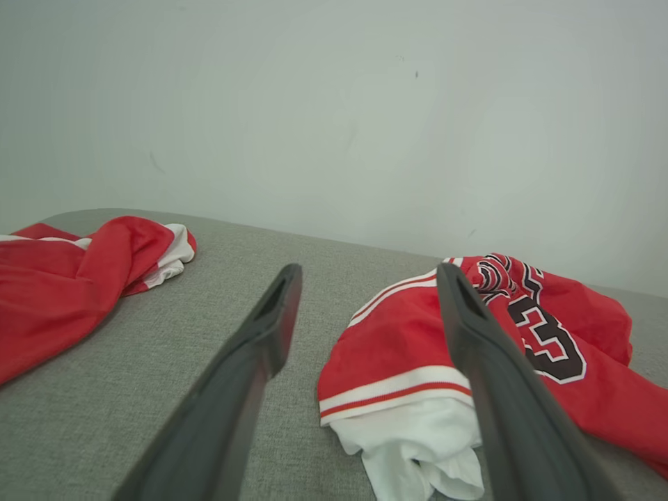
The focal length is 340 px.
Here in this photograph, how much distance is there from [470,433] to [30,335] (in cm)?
26.5

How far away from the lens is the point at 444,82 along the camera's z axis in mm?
518

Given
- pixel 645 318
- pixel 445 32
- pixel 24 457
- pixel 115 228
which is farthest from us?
pixel 445 32

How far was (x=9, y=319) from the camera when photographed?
20.6cm

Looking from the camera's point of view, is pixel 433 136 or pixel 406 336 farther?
pixel 433 136

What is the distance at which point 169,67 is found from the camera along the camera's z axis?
0.517 metres

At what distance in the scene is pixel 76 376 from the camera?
0.204 m

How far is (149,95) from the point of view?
1.746 feet

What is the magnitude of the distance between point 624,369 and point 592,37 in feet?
1.744

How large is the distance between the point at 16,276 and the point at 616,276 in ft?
3.025

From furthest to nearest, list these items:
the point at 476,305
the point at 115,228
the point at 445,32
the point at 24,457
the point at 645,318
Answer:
the point at 445,32, the point at 645,318, the point at 115,228, the point at 24,457, the point at 476,305

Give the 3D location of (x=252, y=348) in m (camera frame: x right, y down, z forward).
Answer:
(-0.018, 0.022, 0.075)

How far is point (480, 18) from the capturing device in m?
0.480

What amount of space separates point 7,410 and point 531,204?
2.314 feet

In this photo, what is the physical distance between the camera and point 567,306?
0.280 meters

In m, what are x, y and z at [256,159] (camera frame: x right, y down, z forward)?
(-0.126, -0.149, 0.567)

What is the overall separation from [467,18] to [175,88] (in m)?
0.447

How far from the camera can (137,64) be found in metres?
0.516

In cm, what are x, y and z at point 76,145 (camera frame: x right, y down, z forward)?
(-41.1, -16.8, 56.1)

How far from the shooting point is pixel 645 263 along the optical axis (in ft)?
2.098

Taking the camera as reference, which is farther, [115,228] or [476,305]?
[115,228]

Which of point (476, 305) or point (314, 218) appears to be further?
point (314, 218)

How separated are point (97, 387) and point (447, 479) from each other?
208 millimetres
